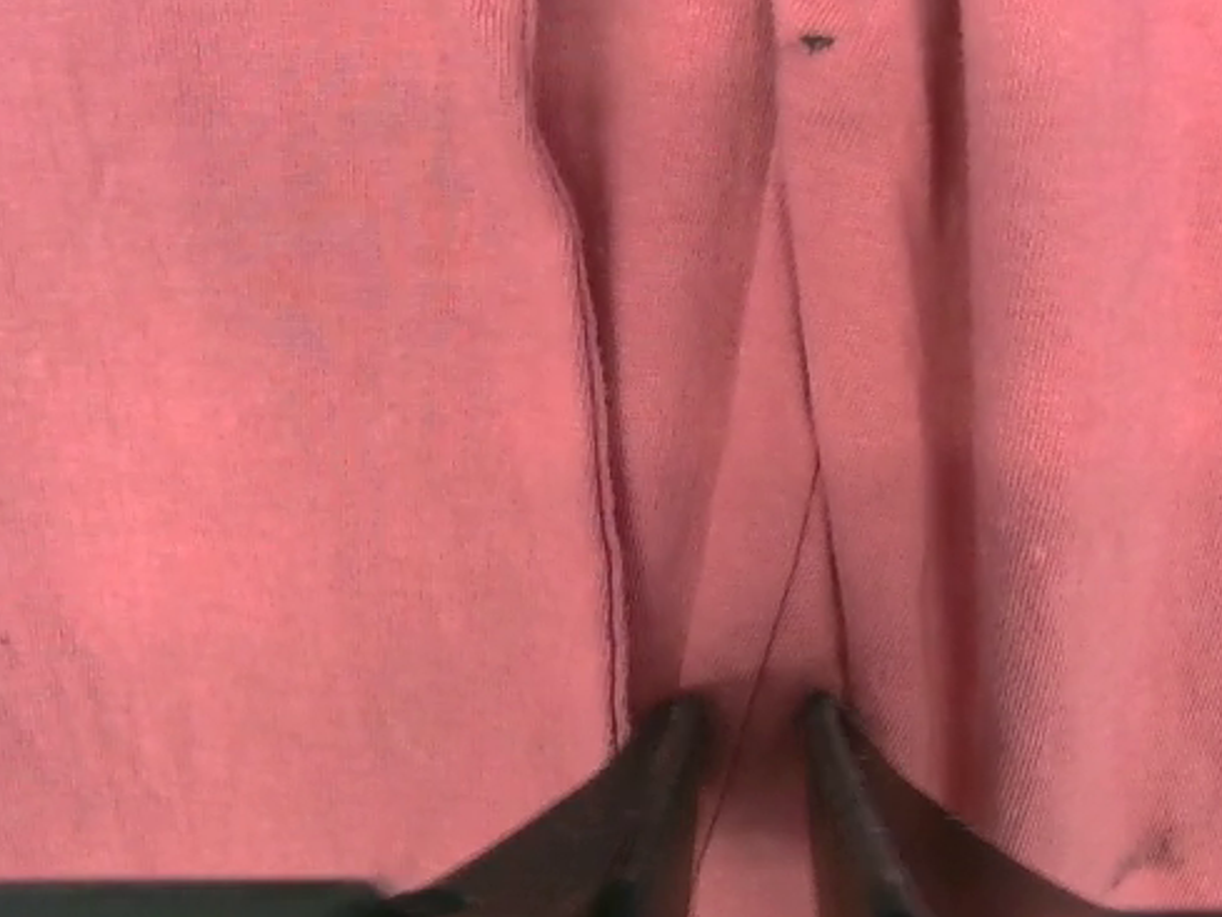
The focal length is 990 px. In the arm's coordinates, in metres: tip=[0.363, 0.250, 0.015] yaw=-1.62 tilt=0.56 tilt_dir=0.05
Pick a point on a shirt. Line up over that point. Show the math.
Shirt: at (266, 416)
Spot straight below the gripper: (751, 719)
Error right in the picture ≈ -0.068 m
Error up in the picture ≈ 0.046 m
Picture right, in the arm's axes = (cos(yaw), sin(yaw)) = (cos(-1.62), sin(-1.62)) = (-0.049, -0.999)
Picture up, in the arm's axes = (-sin(yaw), cos(yaw)) = (0.999, -0.049)
Move = error right × picture right + error up × picture up = -0.068 × (-0.049, -0.999) + 0.046 × (0.999, -0.049) = (0.049, 0.066) m
New position = tip + move = (0.363, 0.250) + (0.049, 0.066) = (0.412, 0.316) m
Length of the move = √(0.049² + 0.066²) = 0.082 m
Lined up before moving (within 0.02 m)? 0.082 ≥ 0.02, so no
